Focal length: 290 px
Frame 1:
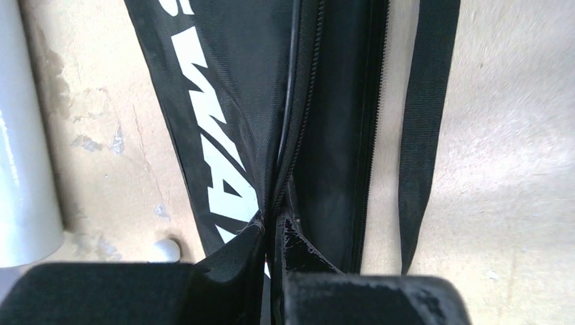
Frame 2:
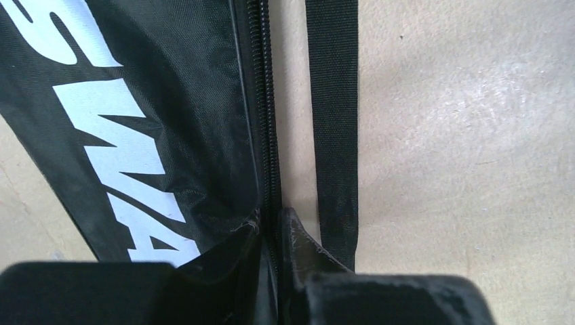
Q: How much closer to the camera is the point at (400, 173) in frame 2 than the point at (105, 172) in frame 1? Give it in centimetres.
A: 13.6 centimeters
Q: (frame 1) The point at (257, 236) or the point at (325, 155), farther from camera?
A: The point at (325, 155)
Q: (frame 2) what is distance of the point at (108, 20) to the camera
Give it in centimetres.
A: About 12.5 centimeters
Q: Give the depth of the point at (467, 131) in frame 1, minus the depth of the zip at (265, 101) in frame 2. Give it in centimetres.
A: 2.9 centimeters
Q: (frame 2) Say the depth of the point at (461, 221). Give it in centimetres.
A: About 13.5 centimeters
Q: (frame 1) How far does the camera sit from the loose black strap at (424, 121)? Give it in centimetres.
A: About 15.6 centimeters
